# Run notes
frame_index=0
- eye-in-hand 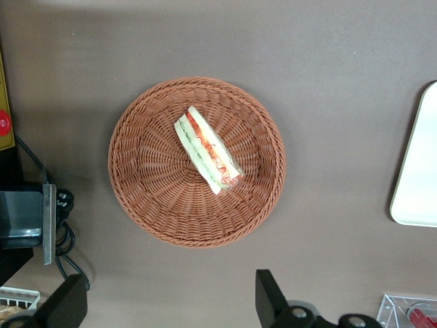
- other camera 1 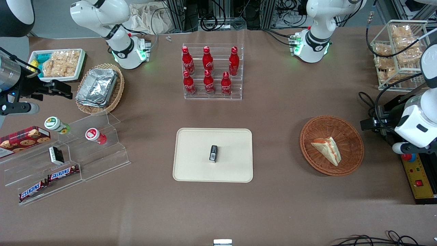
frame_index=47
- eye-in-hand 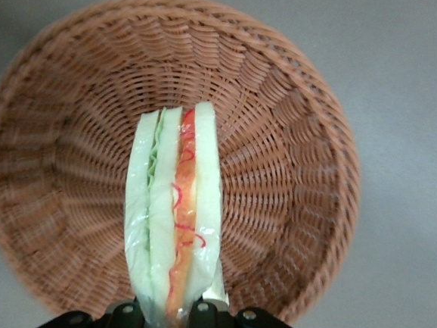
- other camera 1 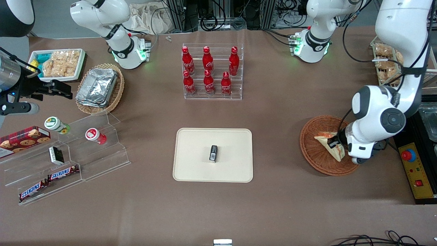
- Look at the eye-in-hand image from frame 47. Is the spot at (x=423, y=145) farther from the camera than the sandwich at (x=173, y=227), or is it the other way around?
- The spot at (x=423, y=145)
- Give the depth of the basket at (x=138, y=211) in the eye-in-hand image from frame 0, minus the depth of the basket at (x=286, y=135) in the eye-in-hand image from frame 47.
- 26.8 centimetres
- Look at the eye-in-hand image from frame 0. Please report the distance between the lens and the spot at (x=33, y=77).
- 50.1 centimetres
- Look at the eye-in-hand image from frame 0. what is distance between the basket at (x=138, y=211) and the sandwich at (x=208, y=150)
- 18.5 centimetres
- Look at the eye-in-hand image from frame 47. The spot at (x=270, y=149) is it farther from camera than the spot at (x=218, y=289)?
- Yes
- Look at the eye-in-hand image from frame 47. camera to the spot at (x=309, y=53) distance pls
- 24.5 centimetres
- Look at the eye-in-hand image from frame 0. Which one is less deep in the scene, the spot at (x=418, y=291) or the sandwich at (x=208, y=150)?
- The sandwich at (x=208, y=150)
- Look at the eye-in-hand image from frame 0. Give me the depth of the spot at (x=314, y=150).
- 53.1 centimetres
